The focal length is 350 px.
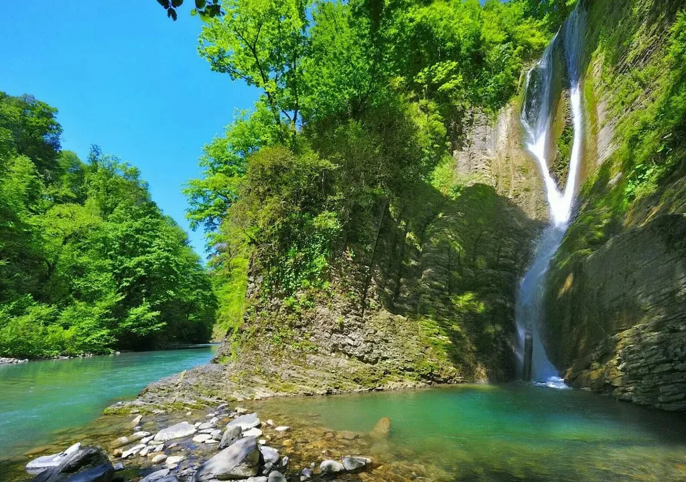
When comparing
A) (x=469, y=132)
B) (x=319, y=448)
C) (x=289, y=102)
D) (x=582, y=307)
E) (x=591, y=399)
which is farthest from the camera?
(x=469, y=132)

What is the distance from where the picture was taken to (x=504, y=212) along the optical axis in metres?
17.4

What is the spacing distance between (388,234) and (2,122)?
124 ft

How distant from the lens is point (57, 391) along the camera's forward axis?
32.0 feet

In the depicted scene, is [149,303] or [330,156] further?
[149,303]

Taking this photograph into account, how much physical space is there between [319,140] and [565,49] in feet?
61.2

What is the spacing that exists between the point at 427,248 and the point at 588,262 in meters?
5.71

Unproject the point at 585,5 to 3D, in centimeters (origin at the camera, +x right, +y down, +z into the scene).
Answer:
(1362, -1321, 1945)

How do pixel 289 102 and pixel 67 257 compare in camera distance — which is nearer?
pixel 289 102

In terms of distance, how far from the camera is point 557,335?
10859 millimetres

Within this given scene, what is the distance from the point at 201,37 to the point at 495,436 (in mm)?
16874

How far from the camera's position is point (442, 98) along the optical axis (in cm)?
2217

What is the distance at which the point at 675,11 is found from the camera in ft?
40.1

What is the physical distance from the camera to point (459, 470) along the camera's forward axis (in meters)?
4.25

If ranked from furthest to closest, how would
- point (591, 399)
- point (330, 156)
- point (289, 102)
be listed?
point (289, 102) → point (330, 156) → point (591, 399)

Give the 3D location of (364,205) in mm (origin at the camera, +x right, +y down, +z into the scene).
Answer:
(745, -1242, 12242)

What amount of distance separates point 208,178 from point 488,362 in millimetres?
15876

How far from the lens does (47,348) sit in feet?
62.1

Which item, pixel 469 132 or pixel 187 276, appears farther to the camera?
pixel 187 276

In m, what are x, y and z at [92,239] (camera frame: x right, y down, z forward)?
(-18.28, -0.12, 25.27)

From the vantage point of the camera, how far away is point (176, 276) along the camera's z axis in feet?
94.2

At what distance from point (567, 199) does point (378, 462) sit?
1695 centimetres

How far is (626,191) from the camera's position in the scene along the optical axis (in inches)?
450
